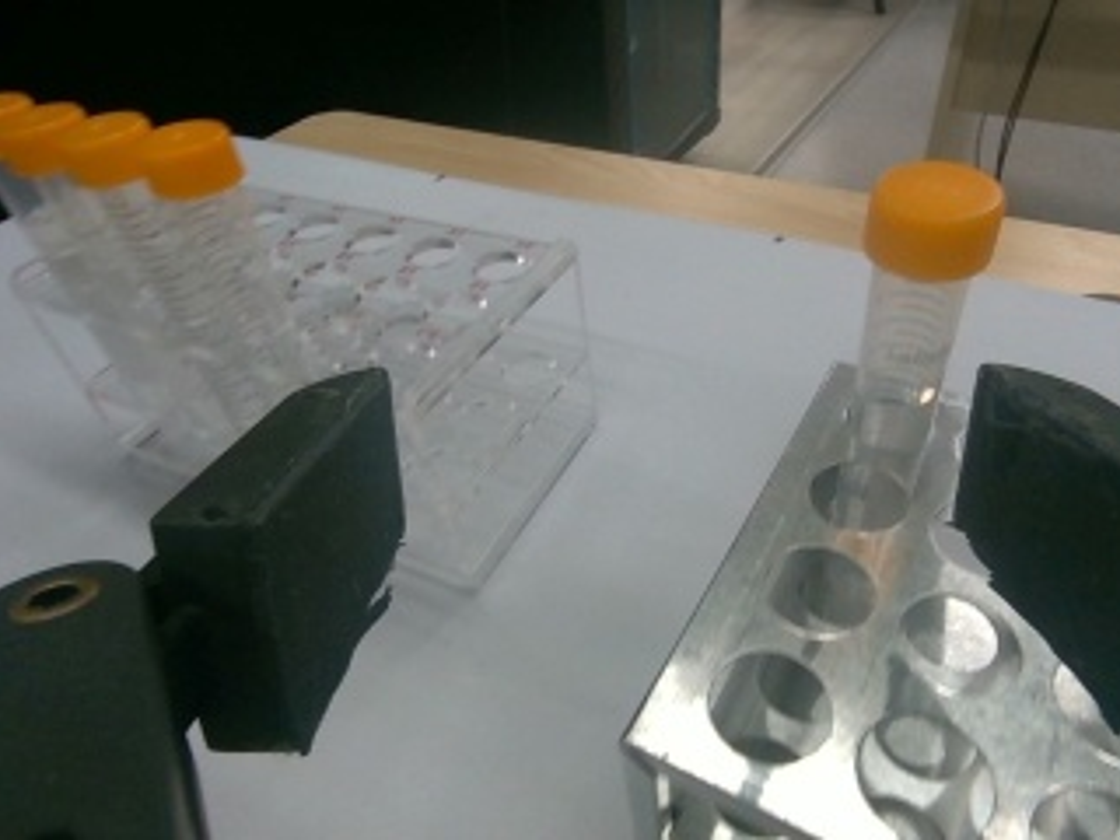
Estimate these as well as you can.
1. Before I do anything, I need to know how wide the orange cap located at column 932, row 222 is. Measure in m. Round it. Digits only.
0.02
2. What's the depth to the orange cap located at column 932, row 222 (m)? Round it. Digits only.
0.12
